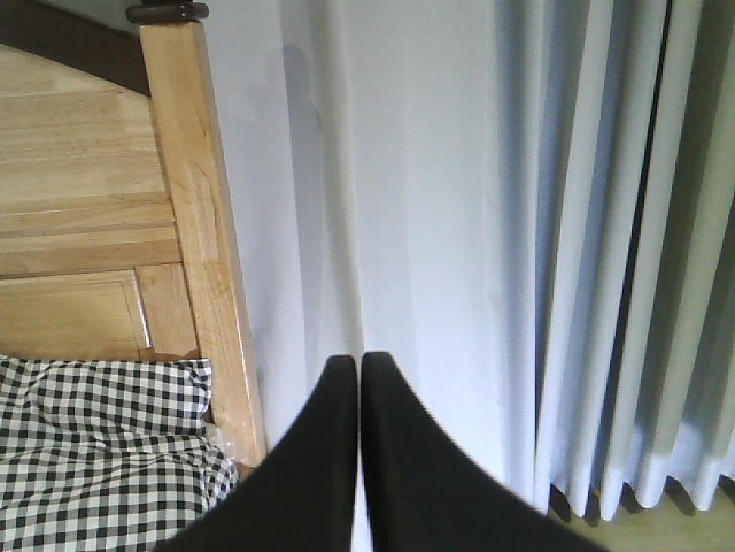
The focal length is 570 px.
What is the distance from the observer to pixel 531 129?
0.883 meters

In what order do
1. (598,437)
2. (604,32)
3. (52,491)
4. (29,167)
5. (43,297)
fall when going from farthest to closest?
(598,437) > (604,32) > (43,297) > (29,167) > (52,491)

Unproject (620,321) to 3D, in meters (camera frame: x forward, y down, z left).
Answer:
(1.048, 0.129, -0.483)

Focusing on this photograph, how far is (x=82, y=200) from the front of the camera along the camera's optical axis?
0.722 meters

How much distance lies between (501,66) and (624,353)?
569 mm

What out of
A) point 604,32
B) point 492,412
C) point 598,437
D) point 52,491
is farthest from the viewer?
point 598,437

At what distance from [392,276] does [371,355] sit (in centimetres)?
74.5

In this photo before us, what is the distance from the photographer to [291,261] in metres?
0.891

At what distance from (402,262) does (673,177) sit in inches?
20.55

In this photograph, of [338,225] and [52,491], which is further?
[338,225]

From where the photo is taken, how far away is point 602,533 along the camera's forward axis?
3.922 ft

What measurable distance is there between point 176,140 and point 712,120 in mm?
827

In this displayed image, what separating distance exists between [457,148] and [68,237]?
542 millimetres

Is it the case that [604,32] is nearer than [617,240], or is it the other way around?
[604,32]

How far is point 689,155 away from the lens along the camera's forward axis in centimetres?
97.4

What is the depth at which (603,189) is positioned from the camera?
0.971 metres

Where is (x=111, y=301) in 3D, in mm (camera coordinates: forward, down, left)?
(771, 69, 330)

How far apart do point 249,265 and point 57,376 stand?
0.298 m

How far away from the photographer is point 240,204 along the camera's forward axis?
85.5 cm

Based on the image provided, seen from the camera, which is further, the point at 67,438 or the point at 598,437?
the point at 598,437

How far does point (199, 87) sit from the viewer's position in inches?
26.39

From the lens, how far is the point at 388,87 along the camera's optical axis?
31.29 inches

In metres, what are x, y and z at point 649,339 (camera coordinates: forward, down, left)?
(1.096, 0.170, -0.559)
